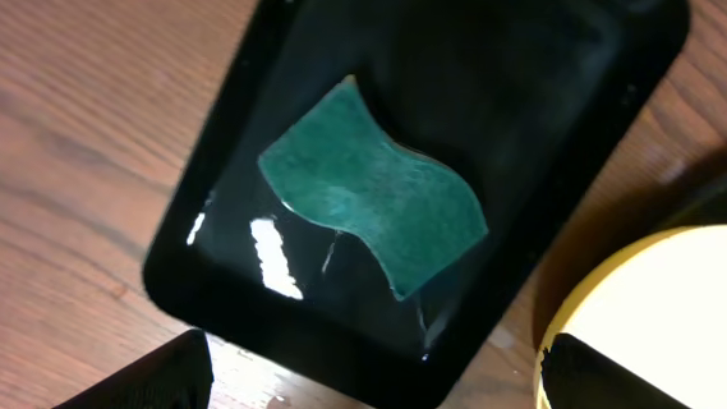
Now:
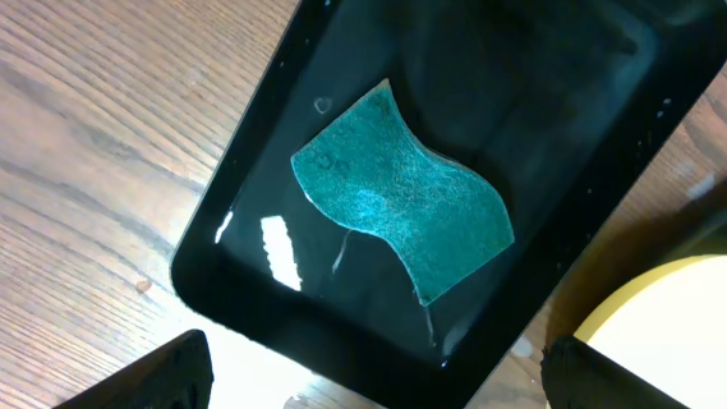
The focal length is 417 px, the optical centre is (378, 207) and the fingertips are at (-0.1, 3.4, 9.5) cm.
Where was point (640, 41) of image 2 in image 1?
[604, 29]
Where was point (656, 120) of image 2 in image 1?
[622, 105]
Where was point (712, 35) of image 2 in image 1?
[670, 20]
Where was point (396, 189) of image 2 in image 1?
[365, 185]
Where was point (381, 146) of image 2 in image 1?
[349, 142]
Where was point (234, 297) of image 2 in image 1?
[211, 299]
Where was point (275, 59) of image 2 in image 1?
[237, 57]
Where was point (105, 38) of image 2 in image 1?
[65, 43]
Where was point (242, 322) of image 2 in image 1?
[222, 325]
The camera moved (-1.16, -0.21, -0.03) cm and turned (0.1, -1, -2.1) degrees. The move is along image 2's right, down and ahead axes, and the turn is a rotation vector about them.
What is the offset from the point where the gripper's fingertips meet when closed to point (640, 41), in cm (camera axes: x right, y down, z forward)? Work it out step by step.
In image 1: (604, 29)
Lens distortion: small
Corrected for the turn = (604, 29) rotated by (-0.1, 1, 2.1) degrees = (620, 37)
Disparity in x = 620 − 640 = -20 px
Pixels from centre = 620 − 378 = 242 px
Depth = (focal length × move right − pixels from centre × move ahead) / disparity = (417 × (-1.16) − 242 × (-0.03)) / (-20) = (-483.72 − (-7.26)) / (-20) = -476.46 / (-20) = 23.8 cm
Right of the camera ≈ 15.2 cm
Down from the camera ≈ -9.7 cm
Offset = (right, down, depth) − fingertips = (15.2, -9.7, 23.8) − (-0.1, 3.4, 9.5) = (15.3, -13.1, 14.3) cm
Would closing now pinch that exact spot? no
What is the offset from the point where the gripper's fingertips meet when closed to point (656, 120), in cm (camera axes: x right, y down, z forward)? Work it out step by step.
In image 1: (622, 105)
Lens distortion: small
Corrected for the turn = (622, 105) rotated by (-0.1, 1, 2.1) degrees = (635, 114)
Disparity in x = 635 − 656 = -21 px
Pixels from centre = 635 − 378 = 257 px
Depth = (focal length × move right − pixels from centre × move ahead) / disparity = (417 × (-1.16) − 257 × (-0.03)) / (-21) = (-483.72 − (-7.71)) / (-21) = -476.01 / (-21) = 22.7 cm
Right of the camera ≈ 15.3 cm
Down from the camera ≈ -4.8 cm
Offset = (right, down, depth) − fingertips = (15.3, -4.8, 22.7) − (-0.1, 3.4, 9.5) = (15.4, -8.2, 13.2) cm
Would closing now pinch that exact spot? no
